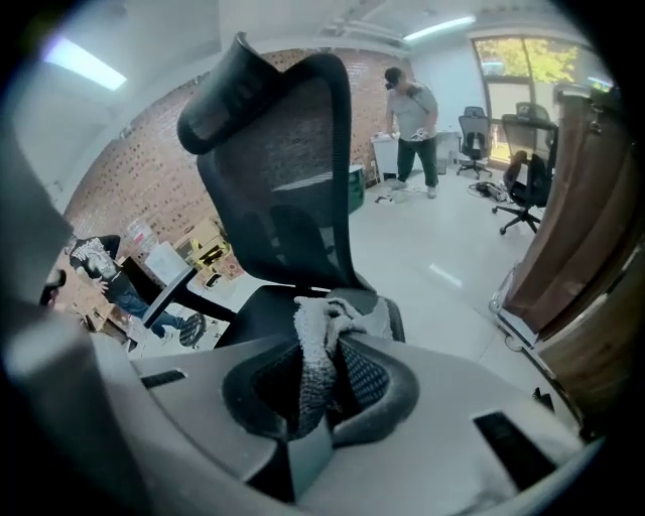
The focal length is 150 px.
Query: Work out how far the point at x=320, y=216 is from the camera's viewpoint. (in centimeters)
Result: 30.1 centimeters.
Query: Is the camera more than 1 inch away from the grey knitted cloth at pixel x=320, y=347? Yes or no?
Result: Yes.
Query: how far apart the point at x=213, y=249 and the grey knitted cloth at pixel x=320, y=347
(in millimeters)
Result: 2046 millimeters.
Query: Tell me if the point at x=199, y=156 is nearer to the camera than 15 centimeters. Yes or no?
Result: No.
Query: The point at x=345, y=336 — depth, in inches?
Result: 3.7 inches.
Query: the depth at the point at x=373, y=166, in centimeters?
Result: 241.9 centimeters.
